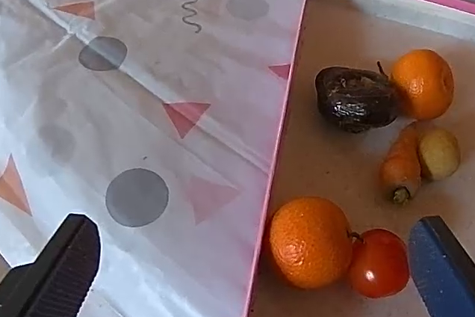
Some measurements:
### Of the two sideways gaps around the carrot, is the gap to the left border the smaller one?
no

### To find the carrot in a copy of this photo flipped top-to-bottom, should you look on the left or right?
right

